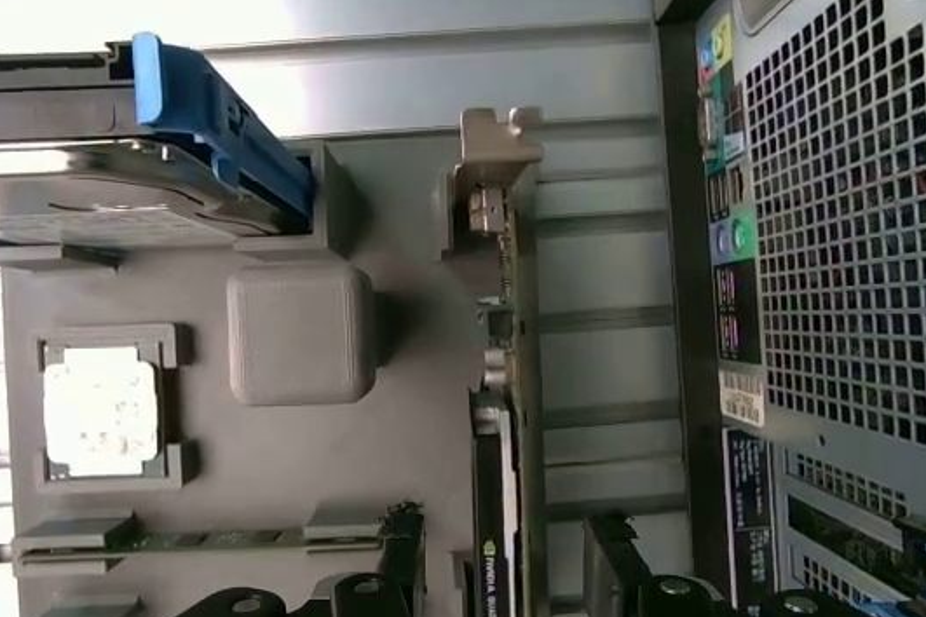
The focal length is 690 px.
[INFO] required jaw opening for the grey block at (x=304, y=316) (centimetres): 3.0
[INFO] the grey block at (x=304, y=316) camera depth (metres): 0.140
